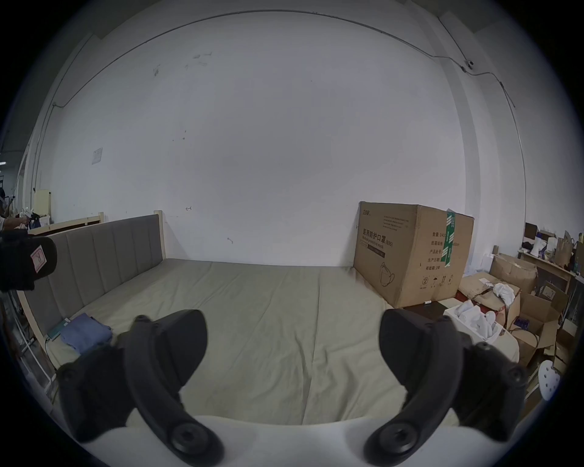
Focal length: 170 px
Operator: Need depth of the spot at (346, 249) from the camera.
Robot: Roughly 1.239m from the viewpoint.
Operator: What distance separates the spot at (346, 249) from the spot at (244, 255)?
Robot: About 0.750m, straight-line.
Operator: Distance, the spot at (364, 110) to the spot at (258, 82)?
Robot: Roughly 0.851m in a straight line.
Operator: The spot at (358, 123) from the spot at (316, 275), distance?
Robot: Roughly 1.145m in a straight line.
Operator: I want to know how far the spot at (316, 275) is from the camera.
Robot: It's about 1.074m away.
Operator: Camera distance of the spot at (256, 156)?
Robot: The depth is 1.086m.
